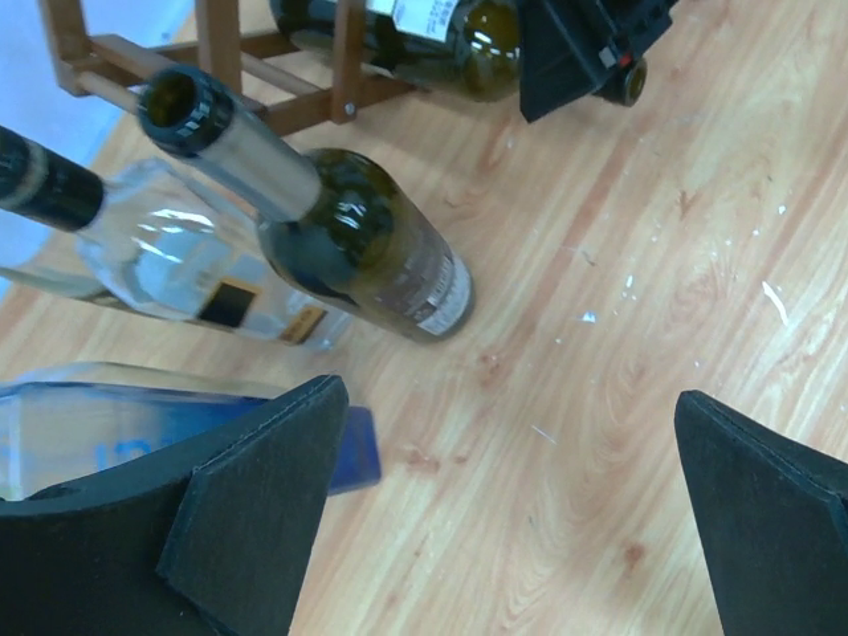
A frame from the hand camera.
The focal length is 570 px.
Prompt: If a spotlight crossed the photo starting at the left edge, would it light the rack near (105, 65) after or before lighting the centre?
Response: before

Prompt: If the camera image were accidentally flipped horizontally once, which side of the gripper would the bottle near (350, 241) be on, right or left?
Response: right

